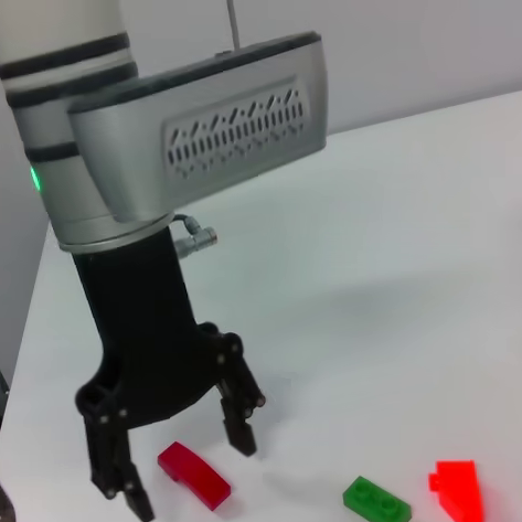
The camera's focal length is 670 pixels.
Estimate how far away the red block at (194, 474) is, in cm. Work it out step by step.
Actual size ≈ 1.6 cm
Edges: (186, 485), (204, 462)
Size in pixels = sqrt((204 - 186)^2 + (485 - 462)^2) = 29 px
Depth = focal length * actual size / size in pixels = 670 * 1.6 / 29 = 37.0 cm
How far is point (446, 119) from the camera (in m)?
0.710
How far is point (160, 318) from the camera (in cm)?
31.3
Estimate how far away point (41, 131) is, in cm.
27.4
